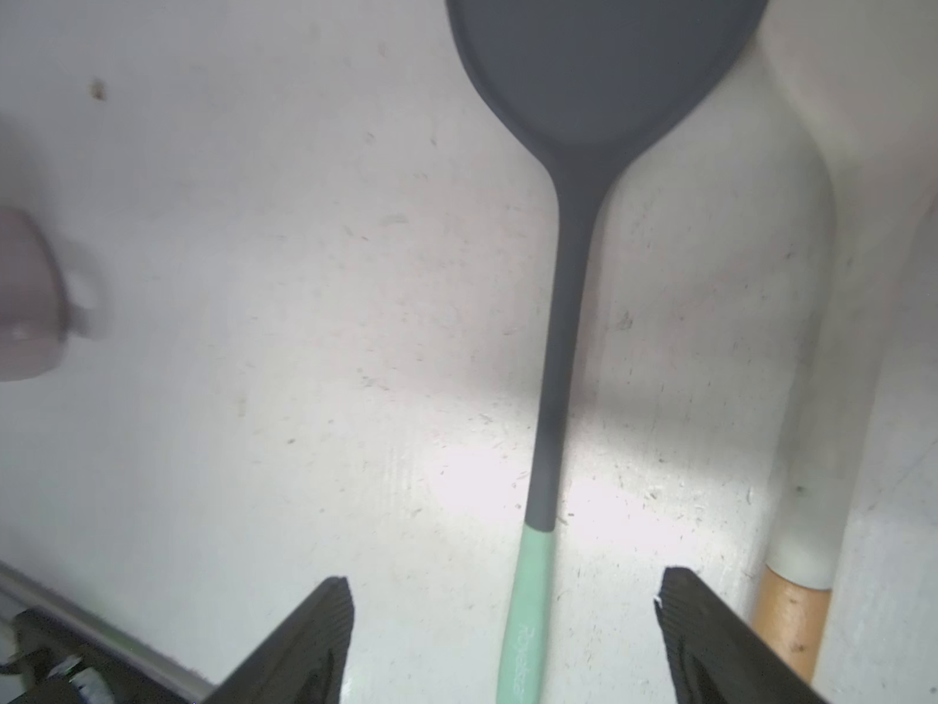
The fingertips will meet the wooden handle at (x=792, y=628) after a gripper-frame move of 0.100m right, 0.038m down and 0.015m forward.
